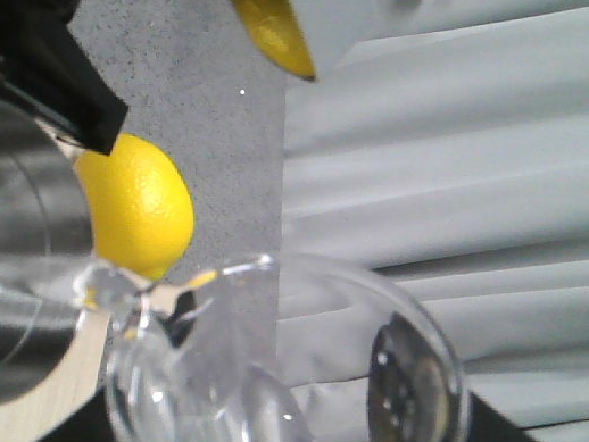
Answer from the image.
What's the depth to pixel (382,106), in cm? Digits only. -> 75.5
camera to pixel (539,48) distance pls
Report lengths in cm. Digits only. -> 69.3
Tell me by how much pixel (204,27) is farther from the camera than pixel (31,241). Report lengths in cm. Digits only. -> 48.0
Compute the depth of pixel (49,140) in camera coordinates. Report lengths in cm. Digits only. -> 10.2
